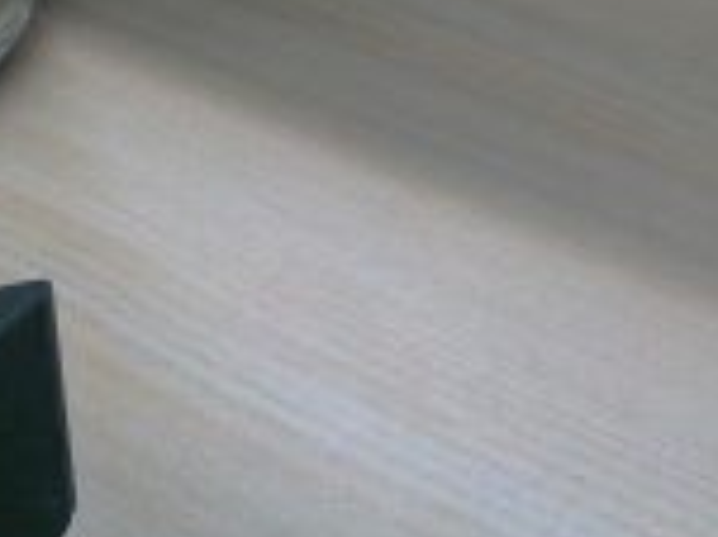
Query: Which is at a greater distance from the camera, the spot at (211, 102) or the spot at (301, 354)? Answer in JSON.
Result: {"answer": "spot at (211, 102)"}
Query: Distance from the spot at (126, 201) to the spot at (458, 239) in inches? Answer in JSON.
Result: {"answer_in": 2.8}
Query: How far away from the viewer does the spot at (496, 458) sit in inches? Answer in JSON.
Result: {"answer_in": 7.0}
Query: Length of the straight line joining the spot at (506, 111) and the spot at (301, 354) in inches? Answer in JSON.
Result: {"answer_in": 3.1}
Query: So which is further, the spot at (282, 16) or the spot at (458, 239)? Answer in JSON.
Result: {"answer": "spot at (282, 16)"}
Query: If I drew a straight line from the spot at (282, 16) to the spot at (496, 458), how long would it be in inches? Answer in JSON.
Result: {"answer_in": 5.2}
Query: Tell me the distance between the camera and the spot at (506, 111). I need it in inches. Answer in JSON.
Result: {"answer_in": 9.2}
Query: How far into the scene is the spot at (126, 201), counting from the camera in inches? Answer in JSON.
Result: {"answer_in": 8.7}
